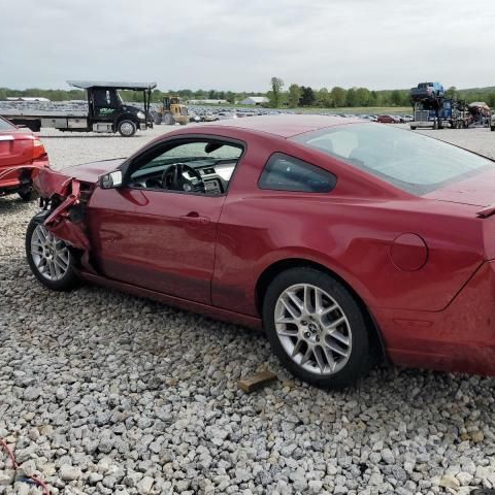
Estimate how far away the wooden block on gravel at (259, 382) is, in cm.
330.1
